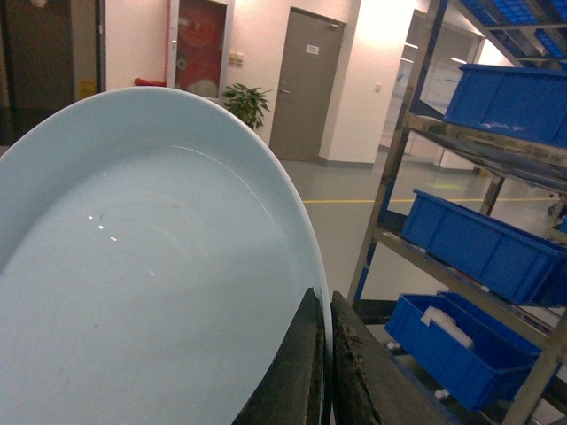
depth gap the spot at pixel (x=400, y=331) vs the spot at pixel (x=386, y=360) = 130 centimeters
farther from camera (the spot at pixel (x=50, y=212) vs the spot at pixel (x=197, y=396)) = the spot at pixel (x=50, y=212)
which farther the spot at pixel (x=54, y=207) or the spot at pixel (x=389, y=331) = the spot at pixel (x=389, y=331)
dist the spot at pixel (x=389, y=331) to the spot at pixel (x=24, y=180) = 144 centimeters
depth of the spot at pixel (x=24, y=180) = 14 centimeters
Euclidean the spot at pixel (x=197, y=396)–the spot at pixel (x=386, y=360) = 7 centimeters
